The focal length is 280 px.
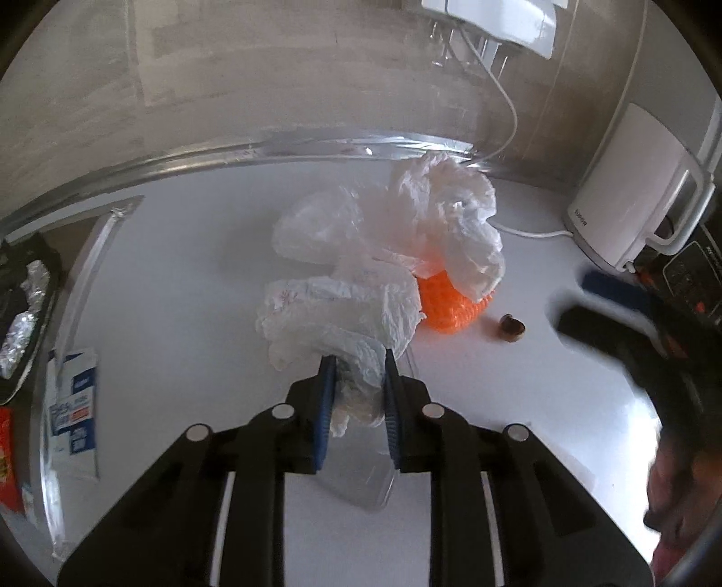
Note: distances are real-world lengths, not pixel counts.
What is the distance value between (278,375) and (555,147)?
55.3cm

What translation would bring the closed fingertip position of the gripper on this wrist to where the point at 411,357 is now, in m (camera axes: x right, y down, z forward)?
(0.040, 0.011, 0.062)

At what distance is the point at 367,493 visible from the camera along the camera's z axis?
0.135 meters

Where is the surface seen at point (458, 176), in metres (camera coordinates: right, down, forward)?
(0.067, -0.077, 0.161)

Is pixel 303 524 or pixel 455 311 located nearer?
pixel 303 524

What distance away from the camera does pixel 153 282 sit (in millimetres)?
202

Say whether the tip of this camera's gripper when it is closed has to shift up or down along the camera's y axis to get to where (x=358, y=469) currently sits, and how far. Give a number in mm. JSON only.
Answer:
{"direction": "down", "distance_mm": 71}

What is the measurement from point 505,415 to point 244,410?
18.3cm

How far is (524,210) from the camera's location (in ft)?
1.114

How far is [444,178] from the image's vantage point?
0.536ft

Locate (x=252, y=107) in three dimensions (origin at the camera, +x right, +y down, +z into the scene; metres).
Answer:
(-0.129, -0.233, 0.272)

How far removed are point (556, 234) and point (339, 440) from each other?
0.377 m

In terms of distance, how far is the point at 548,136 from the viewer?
33.6 centimetres

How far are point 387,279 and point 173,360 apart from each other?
161mm

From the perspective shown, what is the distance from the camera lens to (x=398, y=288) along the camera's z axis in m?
0.136

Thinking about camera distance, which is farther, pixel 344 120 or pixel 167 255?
pixel 344 120

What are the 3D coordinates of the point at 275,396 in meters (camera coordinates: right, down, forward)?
(-0.052, 0.066, 0.166)

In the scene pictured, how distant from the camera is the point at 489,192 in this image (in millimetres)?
154

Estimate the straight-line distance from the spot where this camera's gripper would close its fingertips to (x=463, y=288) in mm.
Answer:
84

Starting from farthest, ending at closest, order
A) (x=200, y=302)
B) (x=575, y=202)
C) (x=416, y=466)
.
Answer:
1. (x=575, y=202)
2. (x=200, y=302)
3. (x=416, y=466)

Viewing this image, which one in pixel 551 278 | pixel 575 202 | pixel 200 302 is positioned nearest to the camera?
pixel 200 302

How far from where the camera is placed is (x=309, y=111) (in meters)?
0.294

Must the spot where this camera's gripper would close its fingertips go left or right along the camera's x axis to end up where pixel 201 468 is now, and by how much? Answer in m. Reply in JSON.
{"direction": "left", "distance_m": 0.039}

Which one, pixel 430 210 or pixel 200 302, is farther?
pixel 200 302

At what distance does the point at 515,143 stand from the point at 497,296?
0.306 meters

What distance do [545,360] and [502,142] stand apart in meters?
0.345

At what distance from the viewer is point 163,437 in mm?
134
